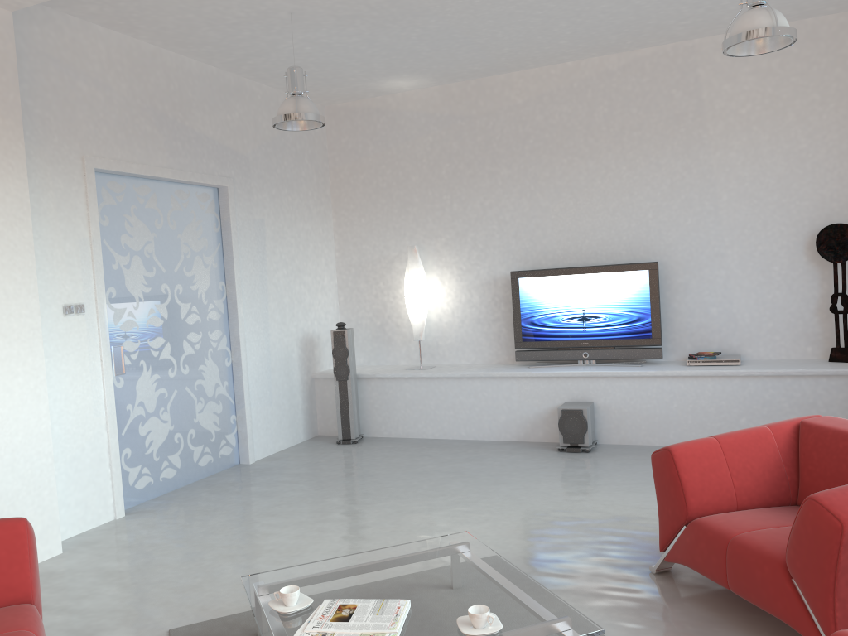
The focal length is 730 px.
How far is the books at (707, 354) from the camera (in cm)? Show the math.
Opposite edges: (693, 354), (721, 354)
True size ≈ 24.2 cm
Apparent size = 721 - 693 = 28 px
Distance from the camera = focal length · true size / apparent size = 730 · 24.2 / 28 = 630.9 cm
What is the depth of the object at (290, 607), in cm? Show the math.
Opposite edges: (269, 600), (313, 600)
True size ≈ 17.3 cm
Apparent size = 313 - 269 = 44 px
Distance from the camera = focal length · true size / apparent size = 730 · 17.3 / 44 = 287.0 cm
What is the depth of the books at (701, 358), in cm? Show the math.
Opposite edges: (688, 357), (716, 358)
True size ≈ 24.3 cm
Apparent size = √((716 - 688)² + (358 - 357)²) = 28 px
Distance from the camera = focal length · true size / apparent size = 730 · 24.3 / 28 = 633.5 cm
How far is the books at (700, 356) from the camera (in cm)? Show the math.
Opposite edges: (688, 356), (715, 357)
True size ≈ 23.4 cm
Apparent size = √((715 - 688)² + (357 - 356)²) = 27 px
Distance from the camera = focal length · true size / apparent size = 730 · 23.4 / 27 = 632.7 cm
